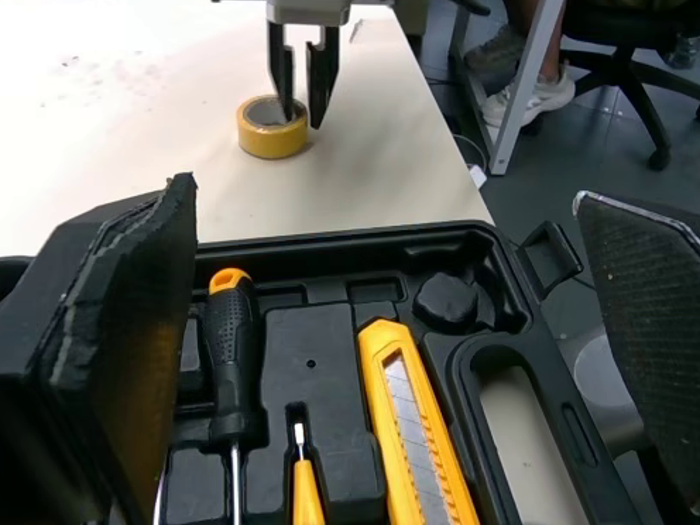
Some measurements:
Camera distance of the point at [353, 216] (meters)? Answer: 0.335 m
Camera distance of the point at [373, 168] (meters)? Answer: 0.374 m
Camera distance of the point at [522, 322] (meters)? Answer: 0.263 m
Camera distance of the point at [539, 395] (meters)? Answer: 0.234 m
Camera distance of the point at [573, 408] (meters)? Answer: 0.229 m
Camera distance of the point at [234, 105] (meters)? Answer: 0.438 m
